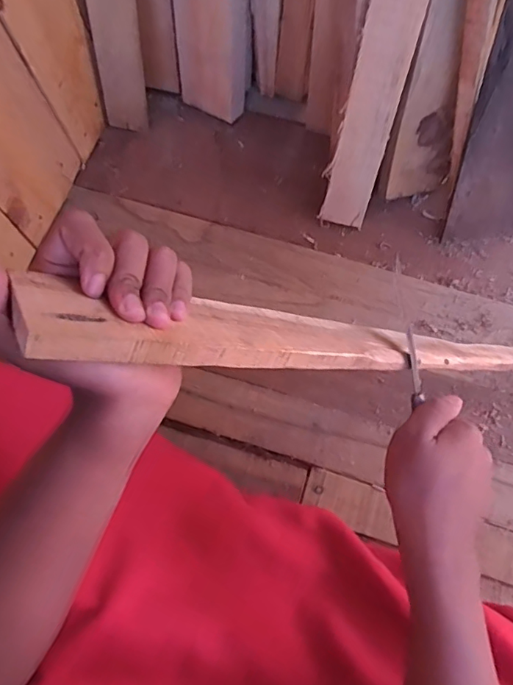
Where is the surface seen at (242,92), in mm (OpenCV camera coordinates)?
(-20, -363, 758)

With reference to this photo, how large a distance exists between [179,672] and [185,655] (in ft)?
0.038

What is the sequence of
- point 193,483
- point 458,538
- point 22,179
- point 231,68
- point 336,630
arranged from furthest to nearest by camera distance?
point 231,68 > point 22,179 > point 193,483 > point 336,630 > point 458,538

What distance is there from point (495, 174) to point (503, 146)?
0.033 meters

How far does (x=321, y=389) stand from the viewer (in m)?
0.611

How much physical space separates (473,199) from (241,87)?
0.367 m

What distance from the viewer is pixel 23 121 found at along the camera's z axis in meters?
0.621

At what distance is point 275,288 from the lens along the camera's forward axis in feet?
2.236

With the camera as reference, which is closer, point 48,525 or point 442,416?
point 48,525

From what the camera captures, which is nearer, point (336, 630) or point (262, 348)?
point (262, 348)

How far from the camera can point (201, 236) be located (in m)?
0.694

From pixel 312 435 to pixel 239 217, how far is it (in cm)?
31.1

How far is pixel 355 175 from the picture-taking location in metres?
0.645

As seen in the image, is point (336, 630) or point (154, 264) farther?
point (336, 630)

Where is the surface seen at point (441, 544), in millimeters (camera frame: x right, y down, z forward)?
(127, 139, 355)

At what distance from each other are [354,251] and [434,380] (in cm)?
20.2

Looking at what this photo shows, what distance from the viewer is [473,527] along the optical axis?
0.365 meters

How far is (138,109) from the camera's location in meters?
0.735

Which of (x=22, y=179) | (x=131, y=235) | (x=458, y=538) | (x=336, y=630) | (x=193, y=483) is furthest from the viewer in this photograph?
(x=22, y=179)

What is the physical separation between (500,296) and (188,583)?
50.9 cm

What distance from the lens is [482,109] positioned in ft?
1.819

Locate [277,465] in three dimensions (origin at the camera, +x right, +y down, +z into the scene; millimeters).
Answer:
(24, 138, 587)

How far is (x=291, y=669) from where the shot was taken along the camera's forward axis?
16.18 inches
